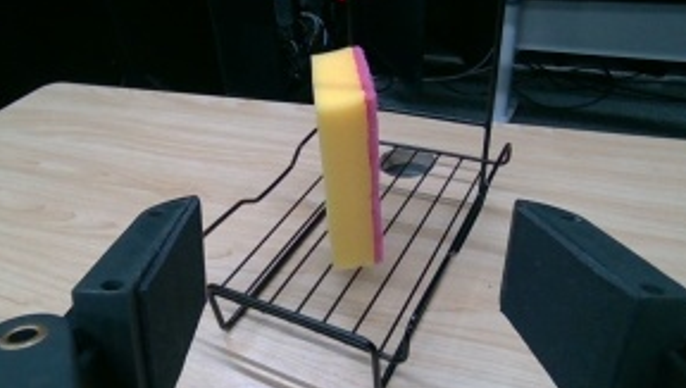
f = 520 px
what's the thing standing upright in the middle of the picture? a sponge
Depth of point <456, 317> from the viewer? Use a full sentence. The estimated depth of point <456, 317> from the camera is 31.5 cm.
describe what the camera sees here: A yellow and pink sponge stands on a black wire rack on a light wood table, with dark gripper jaws on either side.
If I'm looking through this camera, how far away is point <577, 34>? Use a full sentence. In this image, the depth of point <577, 34> is roughly 154.2 cm.
For this image, is the yellow-and-pink foam sponge seen at <346, 155> less than 10 cm away from the camera? (Y/N) N
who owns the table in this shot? can't tell from a photo
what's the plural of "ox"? oxen
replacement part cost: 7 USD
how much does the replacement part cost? 7 USD
What depth would a depth sensor at the camera report for point <510, 48>? Use a full sentence. In camera coordinates, point <510, 48> has a depth of 157.4 cm.
